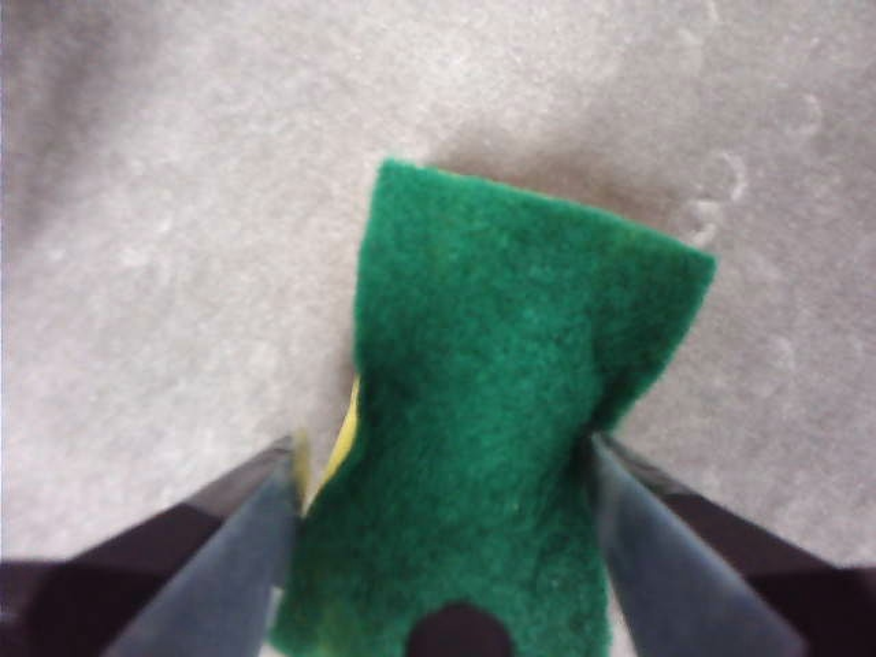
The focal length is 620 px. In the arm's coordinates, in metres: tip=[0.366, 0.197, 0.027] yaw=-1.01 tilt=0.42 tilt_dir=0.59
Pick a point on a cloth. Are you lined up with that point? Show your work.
Cloth: pixel (507, 412)
Going straight down, the gripper lands at: (448, 445)
Offset right in the picture ≈ 0.010 m
Offset up in the picture ≈ 0.009 m
Picture right, in the arm's axes = (cos(yaw), sin(yaw)) = (cos(-1.01), sin(-1.01)) = (0.532, -0.847)
Picture up, in the arm's axes = (-sin(yaw), cos(yaw)) = (0.847, 0.532)
Move = offset right * picture right + offset up * picture up = 0.010 * (0.532, -0.847) + 0.009 * (0.847, 0.532) = (0.013, -0.004) m
New position = tip + move = (0.366, 0.197) + (0.013, -0.004) = (0.379, 0.193) m
Distance to move = sqrt(0.013^2 + (-0.004)^2) = 0.014 m
Lined up (within 0.02 m)? 0.014 < 0.02, so yes
